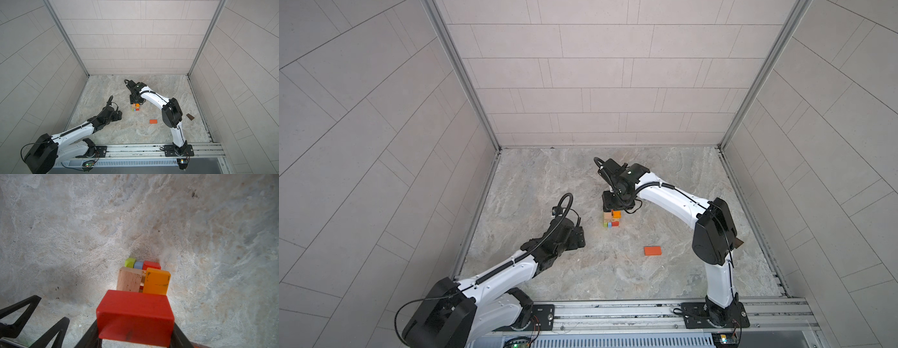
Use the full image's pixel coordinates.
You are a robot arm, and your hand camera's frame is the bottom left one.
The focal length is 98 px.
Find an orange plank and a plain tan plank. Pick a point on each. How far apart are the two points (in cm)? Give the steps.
Orange plank: pixel (156, 281), depth ≈ 11.7 cm
Plain tan plank: pixel (129, 280), depth ≈ 12.1 cm
Gap across the image ≈ 3.3 cm
Depth gap = 12.1 − 11.7 = 0.4 cm
Total distance = √(gap across the image² + depth gap²) = √(3.3² + 0.4²) = 3.3 cm
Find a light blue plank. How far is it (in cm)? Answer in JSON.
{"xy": [138, 265], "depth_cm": 16.4}
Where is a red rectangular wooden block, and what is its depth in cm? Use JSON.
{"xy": [134, 314], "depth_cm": 7.4}
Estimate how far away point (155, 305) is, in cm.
8.4
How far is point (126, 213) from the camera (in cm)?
17.4
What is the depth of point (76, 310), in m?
0.239
